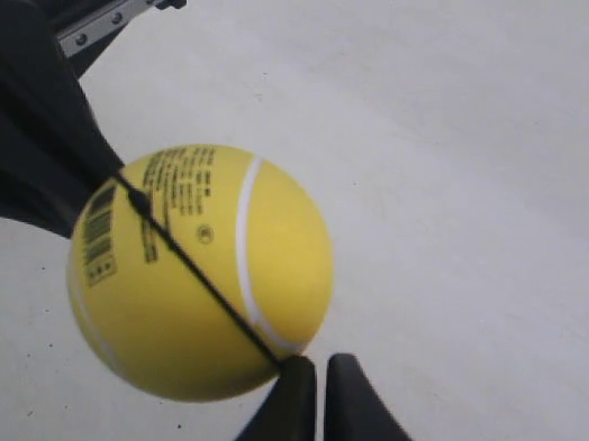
Question: Compute the up-down displacement of the ball at pixel <157, 342> from the gripper's pointing axis in the gripper's frame. Give it in centimetres. Tell me briefly.
Answer: That's 1.8 centimetres up, gripper frame.

Question: Left or right: where is the ball at pixel <157, 342> relative to the jaws? Tell me briefly.
Answer: Left, that's it.

Question: Find the distance between the ball at pixel <157, 342> and the camera. Give it in centimetres. Tell me briefly.
Answer: Depth: 10.6 centimetres.

